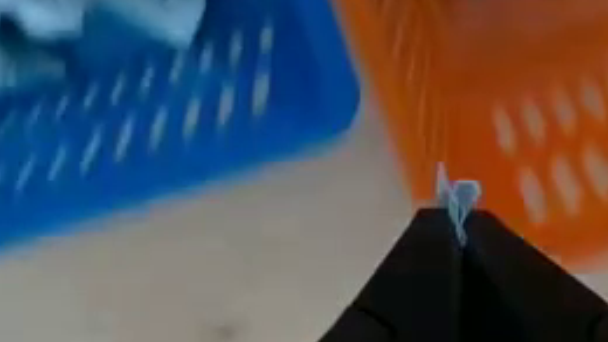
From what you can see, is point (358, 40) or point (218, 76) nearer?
point (358, 40)

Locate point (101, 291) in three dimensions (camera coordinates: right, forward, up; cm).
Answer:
(-5.3, 21.2, -3.2)

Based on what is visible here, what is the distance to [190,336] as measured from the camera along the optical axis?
0.218 m

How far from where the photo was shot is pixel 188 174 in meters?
0.134

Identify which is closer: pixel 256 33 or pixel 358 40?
pixel 358 40

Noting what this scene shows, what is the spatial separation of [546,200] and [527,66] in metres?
0.040

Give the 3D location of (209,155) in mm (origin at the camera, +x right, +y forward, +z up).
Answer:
(-16, 133, 3)

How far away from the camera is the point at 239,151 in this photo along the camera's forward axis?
0.131 m

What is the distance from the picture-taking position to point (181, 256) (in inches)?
8.08

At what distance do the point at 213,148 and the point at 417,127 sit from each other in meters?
0.035

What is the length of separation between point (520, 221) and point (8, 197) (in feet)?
0.315

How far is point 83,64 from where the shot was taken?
177 mm

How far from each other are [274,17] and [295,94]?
1.47 inches

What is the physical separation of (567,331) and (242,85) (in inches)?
3.63

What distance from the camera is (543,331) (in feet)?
0.226

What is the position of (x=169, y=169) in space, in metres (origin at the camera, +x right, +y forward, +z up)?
(-0.023, 0.135, 0.001)

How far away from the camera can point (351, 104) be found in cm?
12.3

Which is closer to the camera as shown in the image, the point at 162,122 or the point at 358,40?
the point at 358,40

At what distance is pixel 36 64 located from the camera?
0.566 feet

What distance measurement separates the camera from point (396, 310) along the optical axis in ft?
0.245

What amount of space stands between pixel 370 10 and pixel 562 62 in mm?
74
